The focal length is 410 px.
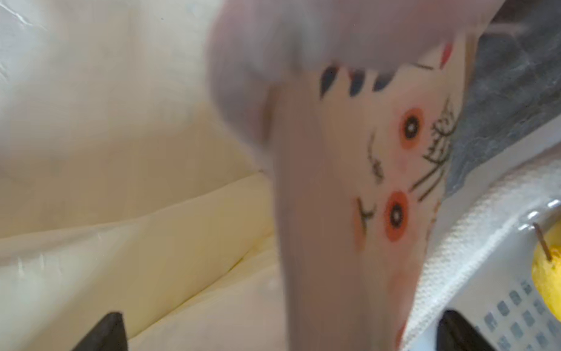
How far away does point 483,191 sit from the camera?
145 millimetres

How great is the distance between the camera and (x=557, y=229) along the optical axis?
19.5cm

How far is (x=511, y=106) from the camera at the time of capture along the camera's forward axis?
0.823 feet

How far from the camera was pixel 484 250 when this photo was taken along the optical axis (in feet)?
0.51

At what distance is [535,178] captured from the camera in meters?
0.13

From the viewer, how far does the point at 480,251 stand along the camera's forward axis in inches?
6.06

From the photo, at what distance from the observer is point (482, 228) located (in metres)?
0.15

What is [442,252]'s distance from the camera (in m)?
0.16

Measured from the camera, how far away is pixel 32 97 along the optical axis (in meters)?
0.23

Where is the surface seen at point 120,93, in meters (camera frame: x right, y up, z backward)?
(-0.102, 0.050, -0.255)

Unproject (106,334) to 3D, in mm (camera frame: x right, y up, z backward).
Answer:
(-37, -30, -92)
